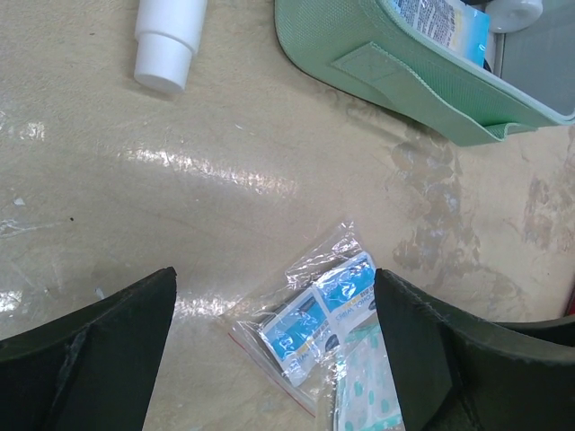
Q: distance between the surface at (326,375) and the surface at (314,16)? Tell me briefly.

Just about 24 cm.

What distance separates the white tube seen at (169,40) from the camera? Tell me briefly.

Around 17 cm.

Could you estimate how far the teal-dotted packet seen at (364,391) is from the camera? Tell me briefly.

The camera is 28 cm from the teal-dotted packet seen at (364,391).

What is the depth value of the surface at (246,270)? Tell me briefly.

Approximately 23 cm.

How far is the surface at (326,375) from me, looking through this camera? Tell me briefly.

It's about 26 cm away.

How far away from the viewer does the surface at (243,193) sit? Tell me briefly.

I'd estimate 22 cm.

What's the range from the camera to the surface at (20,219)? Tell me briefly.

The depth is 16 cm.

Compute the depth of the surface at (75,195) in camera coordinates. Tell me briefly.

It's roughly 18 cm from the lens.

